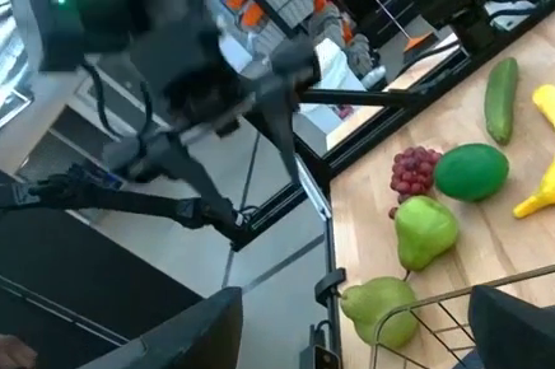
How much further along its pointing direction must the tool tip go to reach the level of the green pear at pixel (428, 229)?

To be level with the green pear at pixel (428, 229), the gripper must still advance 34.3cm.

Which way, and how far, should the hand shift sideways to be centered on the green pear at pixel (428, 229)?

Taken left-right from the claw, the green pear at pixel (428, 229) is located 11.7cm to the right.

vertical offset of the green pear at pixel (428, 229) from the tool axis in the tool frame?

The up/down offset of the green pear at pixel (428, 229) from the tool axis, in gripper coordinates, is 10.6cm down.

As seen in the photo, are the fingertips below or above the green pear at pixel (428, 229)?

The fingertips appear below the green pear at pixel (428, 229) in the photo.

